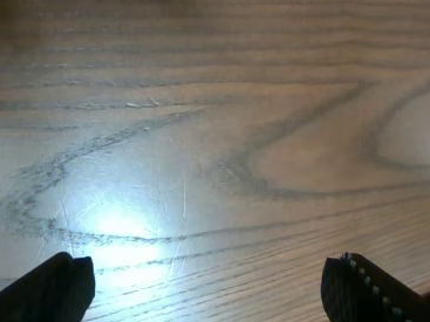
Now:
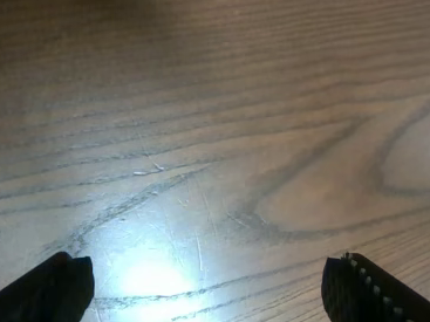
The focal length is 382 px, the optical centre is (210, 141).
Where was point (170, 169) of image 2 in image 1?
[165, 105]
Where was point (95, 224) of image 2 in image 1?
[79, 153]
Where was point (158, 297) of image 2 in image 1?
[136, 239]
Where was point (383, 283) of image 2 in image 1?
on the gripper
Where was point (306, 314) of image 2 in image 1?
[281, 273]
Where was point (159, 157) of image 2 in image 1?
[156, 91]
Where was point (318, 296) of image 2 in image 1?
[295, 257]
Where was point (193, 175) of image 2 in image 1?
[189, 115]
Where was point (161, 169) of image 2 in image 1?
[156, 104]
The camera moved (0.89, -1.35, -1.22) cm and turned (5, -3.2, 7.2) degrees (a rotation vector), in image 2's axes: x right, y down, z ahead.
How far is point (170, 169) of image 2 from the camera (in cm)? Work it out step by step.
Same point in image 1: (165, 105)
Lens distortion: small
Corrected for the turn = (165, 105) rotated by (-5, 3.2, -7.2) degrees = (185, 143)
Parallax in y = 143 − 169 = -26 px
Pixels from centre = 143 − 141 = 2 px
Depth = (focal length × move down − pixels from centre × move ahead) / parallax = (382 × (-1.35) − 2 × (-1.22)) / (-26) = (-515.7 − (-2.44)) / (-26) = -513.26 / (-26) = 19.7 cm
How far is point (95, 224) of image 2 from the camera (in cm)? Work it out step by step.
Same point in image 1: (79, 153)
Lens distortion: small
Corrected for the turn = (79, 153) rotated by (-5, 3.2, -7.2) degrees = (106, 201)
Parallax in y = 201 − 224 = -23 px
Pixels from centre = 201 − 141 = 60 px
Depth = (focal length × move down − pixels from centre × move ahead) / parallax = (382 × (-1.35) − 60 × (-1.22)) / (-23) = (-515.7 − (-73.2)) / (-23) = -442.5 / (-23) = 19.2 cm
